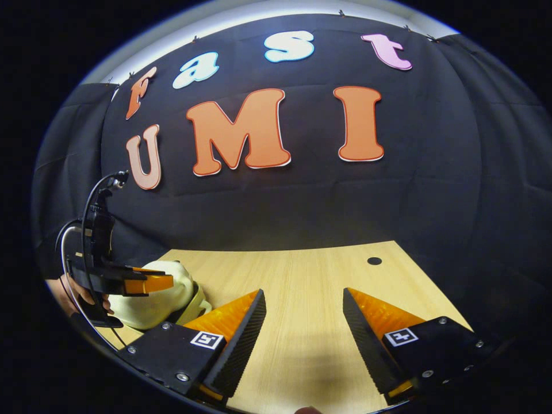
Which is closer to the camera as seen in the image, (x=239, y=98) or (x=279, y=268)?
(x=239, y=98)

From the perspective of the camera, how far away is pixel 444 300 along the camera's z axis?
11.97 inches

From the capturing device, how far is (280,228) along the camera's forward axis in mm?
691

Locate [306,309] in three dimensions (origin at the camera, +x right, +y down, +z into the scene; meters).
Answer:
(0.074, 0.304, 0.427)

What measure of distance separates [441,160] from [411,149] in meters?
0.149

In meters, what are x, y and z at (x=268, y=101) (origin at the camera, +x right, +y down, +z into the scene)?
(-0.033, -0.376, 0.511)

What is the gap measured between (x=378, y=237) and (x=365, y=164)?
1.083ft

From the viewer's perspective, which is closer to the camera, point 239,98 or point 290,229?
point 239,98

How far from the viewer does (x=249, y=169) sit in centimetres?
61.1

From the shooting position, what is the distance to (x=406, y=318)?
75 mm

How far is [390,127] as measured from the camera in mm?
490

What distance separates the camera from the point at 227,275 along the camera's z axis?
2.065 ft

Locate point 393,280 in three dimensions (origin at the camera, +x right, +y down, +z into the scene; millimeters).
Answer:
(360, 253, 461)

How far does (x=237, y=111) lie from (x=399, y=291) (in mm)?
797

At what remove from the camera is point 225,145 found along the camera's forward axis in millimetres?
585

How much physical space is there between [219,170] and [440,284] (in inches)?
48.50

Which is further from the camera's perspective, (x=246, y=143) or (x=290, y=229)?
(x=290, y=229)

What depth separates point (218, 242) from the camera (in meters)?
0.756

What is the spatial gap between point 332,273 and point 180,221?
0.641m

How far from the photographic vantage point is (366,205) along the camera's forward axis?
2.004 feet

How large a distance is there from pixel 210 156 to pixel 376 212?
62.3cm
